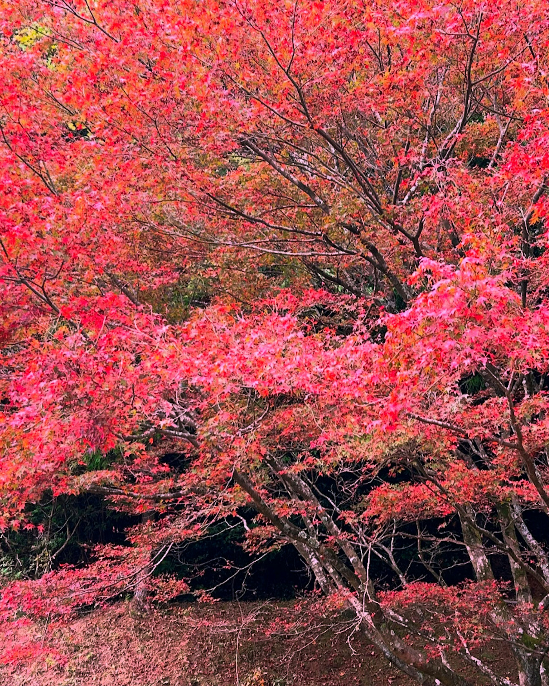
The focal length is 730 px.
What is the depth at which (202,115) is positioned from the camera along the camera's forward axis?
21.9ft

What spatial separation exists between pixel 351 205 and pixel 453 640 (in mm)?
4994

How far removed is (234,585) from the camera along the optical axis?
408 inches

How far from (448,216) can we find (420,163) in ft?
2.11

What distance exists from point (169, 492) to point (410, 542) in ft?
14.1

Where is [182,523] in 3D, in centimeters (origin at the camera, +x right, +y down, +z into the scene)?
(-89, 181, 748)

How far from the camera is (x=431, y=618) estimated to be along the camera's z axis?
25.5 ft

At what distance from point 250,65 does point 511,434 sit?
3847 millimetres

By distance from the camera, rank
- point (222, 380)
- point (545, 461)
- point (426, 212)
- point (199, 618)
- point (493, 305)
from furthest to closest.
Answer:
point (199, 618), point (545, 461), point (426, 212), point (222, 380), point (493, 305)

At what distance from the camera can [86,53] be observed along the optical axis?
7.32 meters

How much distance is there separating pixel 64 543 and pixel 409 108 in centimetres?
679

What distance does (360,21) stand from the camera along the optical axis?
662 centimetres

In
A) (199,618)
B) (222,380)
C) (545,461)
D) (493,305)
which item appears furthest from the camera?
(199,618)

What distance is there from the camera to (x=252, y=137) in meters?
6.74

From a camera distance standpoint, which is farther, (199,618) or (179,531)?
(199,618)

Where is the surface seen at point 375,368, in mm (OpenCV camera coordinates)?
(656, 168, 4658)

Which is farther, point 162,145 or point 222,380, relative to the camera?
point 162,145

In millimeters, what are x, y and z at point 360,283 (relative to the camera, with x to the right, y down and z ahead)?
(953, -643, 7971)

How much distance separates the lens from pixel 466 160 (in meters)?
8.01

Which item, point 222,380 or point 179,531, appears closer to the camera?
point 222,380

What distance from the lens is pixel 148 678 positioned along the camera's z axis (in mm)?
8585

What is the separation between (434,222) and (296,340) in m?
2.21

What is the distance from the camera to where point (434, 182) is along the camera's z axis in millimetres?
6675
